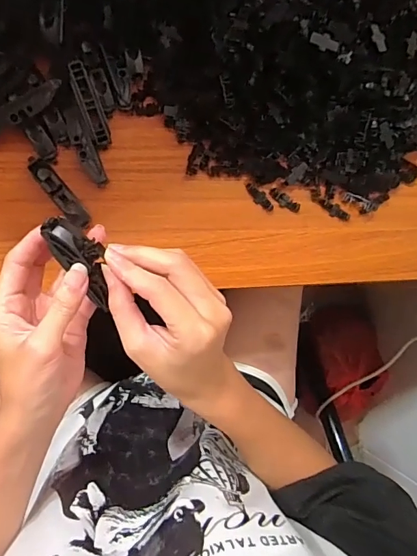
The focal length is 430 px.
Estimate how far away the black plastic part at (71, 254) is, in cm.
28.0
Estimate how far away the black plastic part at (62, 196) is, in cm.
40.2
